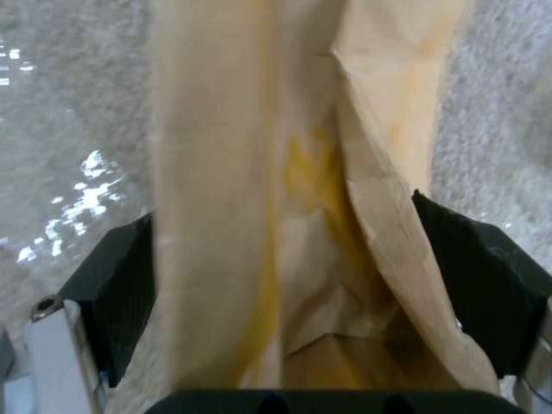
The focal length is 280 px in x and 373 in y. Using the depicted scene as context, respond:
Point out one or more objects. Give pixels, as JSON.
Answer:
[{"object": "brown card", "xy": [276, 200]}]

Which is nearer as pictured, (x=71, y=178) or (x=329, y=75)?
(x=71, y=178)

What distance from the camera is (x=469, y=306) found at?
0.093 metres

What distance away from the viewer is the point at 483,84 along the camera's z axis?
170 mm

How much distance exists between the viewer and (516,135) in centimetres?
17.3

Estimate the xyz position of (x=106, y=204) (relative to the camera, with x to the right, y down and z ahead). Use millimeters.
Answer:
(-68, -1, 112)

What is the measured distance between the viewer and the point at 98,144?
11.3 cm

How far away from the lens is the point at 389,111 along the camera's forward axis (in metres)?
0.145

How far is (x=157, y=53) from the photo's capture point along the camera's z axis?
4.81 inches

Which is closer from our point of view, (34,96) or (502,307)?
(502,307)

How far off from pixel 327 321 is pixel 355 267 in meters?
0.023

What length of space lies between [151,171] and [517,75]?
22.3cm

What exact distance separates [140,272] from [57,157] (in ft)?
0.182

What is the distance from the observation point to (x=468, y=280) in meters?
0.092

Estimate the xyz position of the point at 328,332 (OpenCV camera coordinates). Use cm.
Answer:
(2.4, 4.2, 12.7)

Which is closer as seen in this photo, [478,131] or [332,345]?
[332,345]

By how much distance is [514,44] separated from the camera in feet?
0.592

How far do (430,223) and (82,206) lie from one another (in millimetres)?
139
